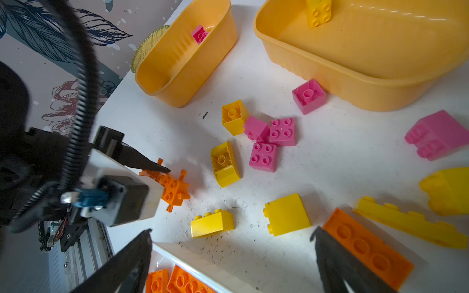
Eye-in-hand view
To move the yellow block seen at (412, 221) farther from the middle of the picture, which way would it have to go, left or right?
Answer: right
Assuming they are the same real size, which would fill less of this camera's frame, the small pink studded plastic cube seen at (262, 161) or the yellow block seen at (412, 221)?
Answer: the small pink studded plastic cube
Which way would a fan aimed from the small pink studded plastic cube seen at (262, 161) at the yellow block seen at (412, 221) push the air, right or left as seen by the camera?
Answer: right
Trimming the image from the top edge downward, which of the small pink studded plastic cube seen at (262, 161) or the yellow block seen at (412, 221) stays visible longer?
Answer: the yellow block
